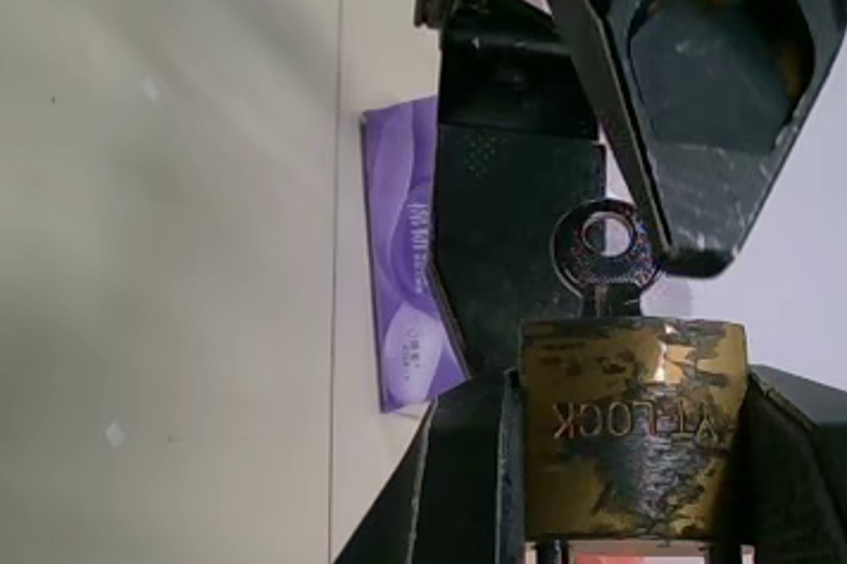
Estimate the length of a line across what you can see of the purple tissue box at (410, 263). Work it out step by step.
Real span ≈ 12.6 cm
Opposite edges: (396, 106), (423, 400)
Apparent span = √((423 - 396)² + (400 - 106)²) = 295 px
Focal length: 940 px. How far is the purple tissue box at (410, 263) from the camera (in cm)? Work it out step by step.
Depth = focal length × real span / apparent span = 940 × 12.6 / 295 = 40.1 cm
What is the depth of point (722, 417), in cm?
9.2
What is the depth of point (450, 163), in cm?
13.8
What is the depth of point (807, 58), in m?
0.083
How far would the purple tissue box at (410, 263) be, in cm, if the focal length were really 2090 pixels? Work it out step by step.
Depth = focal length × real span / apparent span = 2090 × 12.6 / 295 = 89.3 cm
